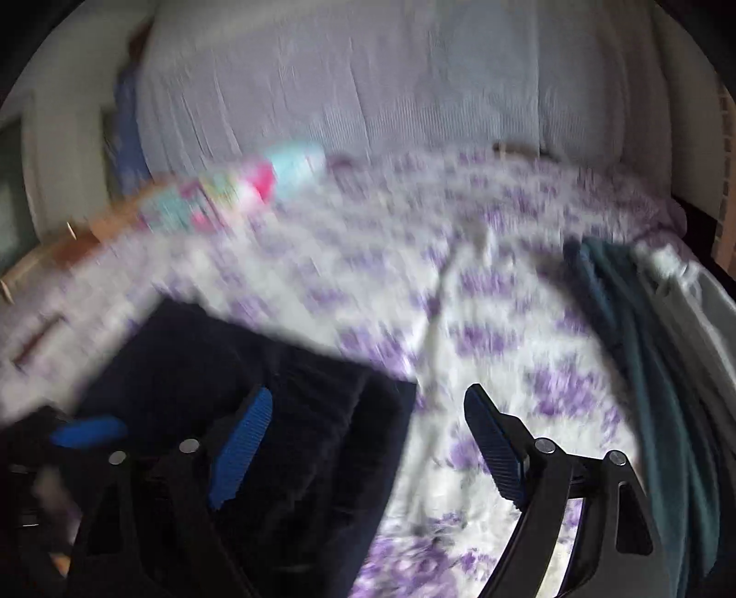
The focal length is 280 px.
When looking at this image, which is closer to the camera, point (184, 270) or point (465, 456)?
point (465, 456)

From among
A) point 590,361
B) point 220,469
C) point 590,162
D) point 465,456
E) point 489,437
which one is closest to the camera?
point 220,469

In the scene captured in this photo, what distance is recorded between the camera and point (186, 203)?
0.482 metres

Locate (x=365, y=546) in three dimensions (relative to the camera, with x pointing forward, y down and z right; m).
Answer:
(0.111, 0.122, -0.002)

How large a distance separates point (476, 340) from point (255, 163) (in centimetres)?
60.3

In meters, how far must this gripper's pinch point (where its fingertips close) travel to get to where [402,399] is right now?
0.071

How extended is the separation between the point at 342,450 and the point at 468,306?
0.189 m

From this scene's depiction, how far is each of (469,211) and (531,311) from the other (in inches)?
11.61

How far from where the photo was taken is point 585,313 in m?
0.248

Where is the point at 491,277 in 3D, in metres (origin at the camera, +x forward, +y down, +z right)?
(0.314, -0.043, 0.146)

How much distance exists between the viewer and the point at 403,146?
64.9cm

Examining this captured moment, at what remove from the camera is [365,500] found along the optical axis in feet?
0.432

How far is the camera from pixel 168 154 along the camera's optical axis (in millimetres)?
809

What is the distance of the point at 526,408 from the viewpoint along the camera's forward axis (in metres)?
0.175

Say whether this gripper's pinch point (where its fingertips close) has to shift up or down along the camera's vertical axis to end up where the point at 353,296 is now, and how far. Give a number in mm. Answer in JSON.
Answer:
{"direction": "up", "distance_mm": 55}

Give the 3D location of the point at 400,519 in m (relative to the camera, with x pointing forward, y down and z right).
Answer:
(0.126, 0.114, 0.017)

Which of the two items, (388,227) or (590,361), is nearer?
(590,361)

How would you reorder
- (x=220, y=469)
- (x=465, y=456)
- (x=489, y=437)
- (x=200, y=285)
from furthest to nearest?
(x=200, y=285), (x=465, y=456), (x=489, y=437), (x=220, y=469)

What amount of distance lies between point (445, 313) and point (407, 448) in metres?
0.145

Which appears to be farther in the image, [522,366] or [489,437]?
[522,366]

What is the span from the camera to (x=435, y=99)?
0.529 metres

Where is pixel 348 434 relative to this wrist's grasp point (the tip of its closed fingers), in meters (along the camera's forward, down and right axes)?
(0.037, 0.040, -0.014)

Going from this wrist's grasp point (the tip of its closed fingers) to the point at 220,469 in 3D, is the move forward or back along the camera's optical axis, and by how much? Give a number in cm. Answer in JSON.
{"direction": "back", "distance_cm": 6.6}

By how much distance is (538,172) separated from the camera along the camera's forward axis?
0.495m

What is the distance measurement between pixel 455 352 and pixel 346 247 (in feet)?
0.787

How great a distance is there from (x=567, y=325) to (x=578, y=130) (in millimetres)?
566

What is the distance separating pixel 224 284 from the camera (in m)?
0.344
